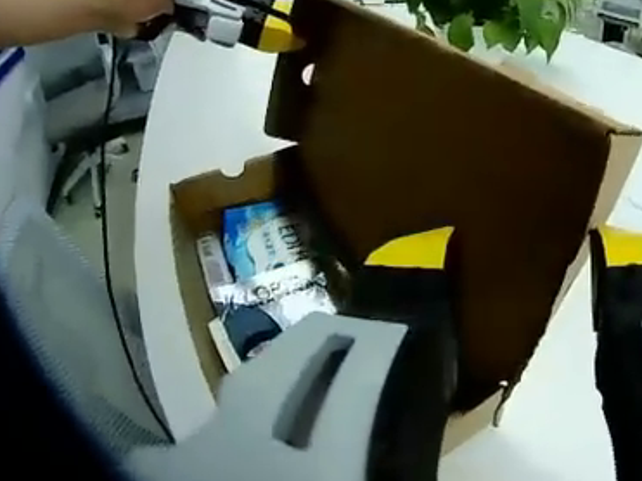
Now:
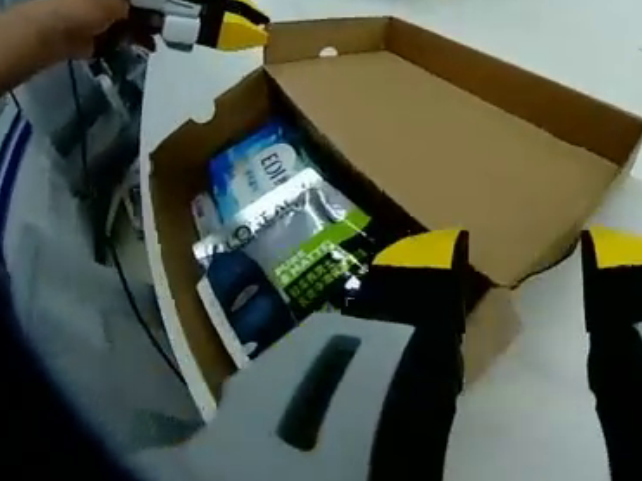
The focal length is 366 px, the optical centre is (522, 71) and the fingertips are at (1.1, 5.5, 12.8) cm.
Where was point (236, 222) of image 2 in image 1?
[257, 281]
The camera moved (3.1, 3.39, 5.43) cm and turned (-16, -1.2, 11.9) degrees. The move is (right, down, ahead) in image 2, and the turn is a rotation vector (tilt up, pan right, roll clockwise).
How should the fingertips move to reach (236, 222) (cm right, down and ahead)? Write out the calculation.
Same point in image 1: (257, 281)
Lens distortion: too large to triangulate
Estimated depth ~ 17.8 cm
Right of the camera ~ -19.8 cm
Down from the camera ~ 10.4 cm
Offset = (right, down, depth) - fingertips = (-19.8, 10.4, 17.8) - (1.1, 5.5, 12.8) = (-20.9, 4.9, 5.0) cm
Between the fingers? no
